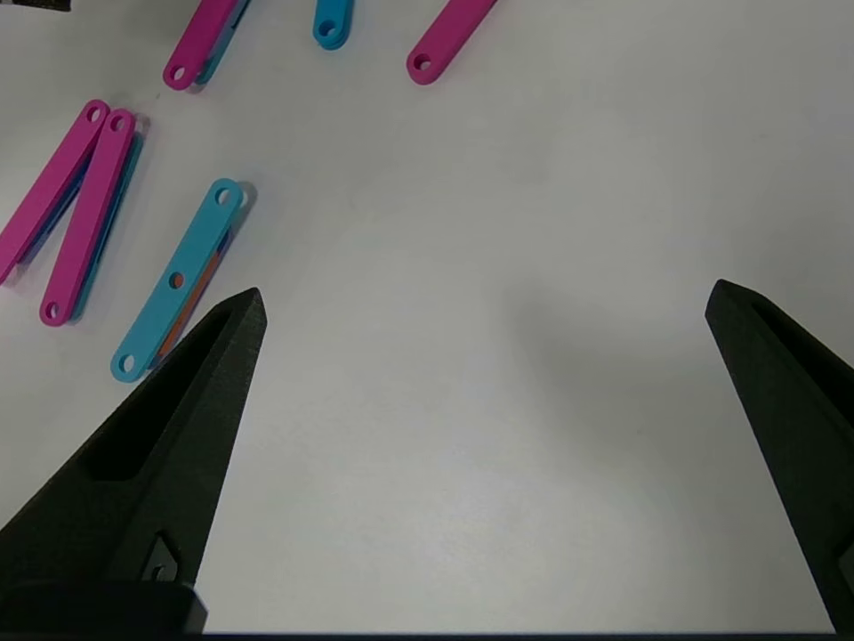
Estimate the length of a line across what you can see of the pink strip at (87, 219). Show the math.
Actual size ≈ 12.8 cm
Edges: (51, 325), (125, 110)
Apparent size = √((125 - 51)² + (325 - 110)²) = 227 px
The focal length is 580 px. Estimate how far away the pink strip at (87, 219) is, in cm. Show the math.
Depth = focal length · actual size / apparent size = 580 · 12.8 / 227 = 32.7 cm
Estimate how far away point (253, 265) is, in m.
0.302
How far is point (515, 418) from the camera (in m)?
0.252
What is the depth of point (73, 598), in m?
0.060
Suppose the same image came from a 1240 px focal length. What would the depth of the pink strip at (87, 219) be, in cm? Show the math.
Depth = focal length · actual size / apparent size = 1240 · 12.8 / 227 = 69.9 cm
